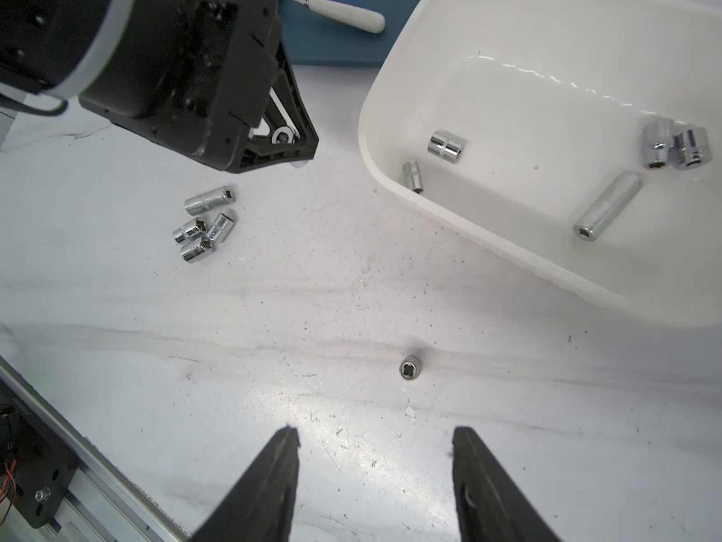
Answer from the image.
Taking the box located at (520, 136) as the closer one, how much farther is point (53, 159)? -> 167 mm
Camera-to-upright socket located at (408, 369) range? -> 224 mm
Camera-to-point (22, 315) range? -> 379 mm
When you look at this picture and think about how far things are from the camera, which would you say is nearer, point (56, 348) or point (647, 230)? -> point (647, 230)
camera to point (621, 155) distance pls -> 218 mm
